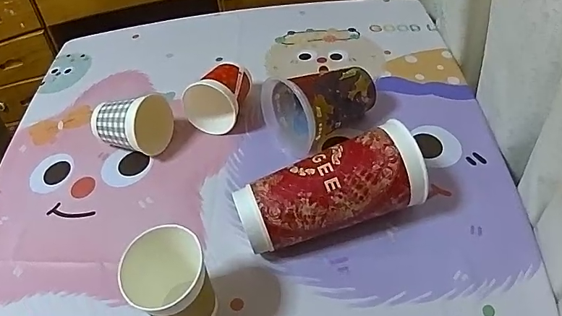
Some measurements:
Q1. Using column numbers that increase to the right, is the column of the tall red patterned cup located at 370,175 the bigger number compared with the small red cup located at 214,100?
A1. Yes.

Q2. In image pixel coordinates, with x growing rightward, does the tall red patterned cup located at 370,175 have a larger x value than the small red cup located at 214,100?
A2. Yes.

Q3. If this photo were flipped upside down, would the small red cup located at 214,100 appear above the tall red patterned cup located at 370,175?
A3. No.

